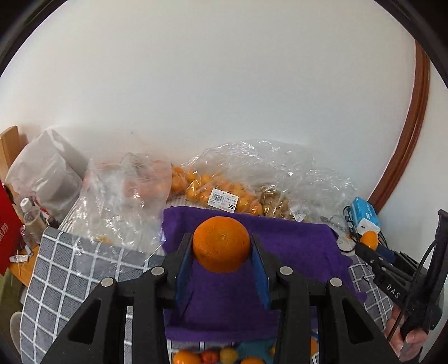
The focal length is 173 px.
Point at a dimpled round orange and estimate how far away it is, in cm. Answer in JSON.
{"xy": [221, 248], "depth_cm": 10.1}
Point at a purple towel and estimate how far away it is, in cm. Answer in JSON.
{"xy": [294, 246], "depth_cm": 31.5}
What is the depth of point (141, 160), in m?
0.315
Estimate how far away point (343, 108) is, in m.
0.331
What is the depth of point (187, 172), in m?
0.359
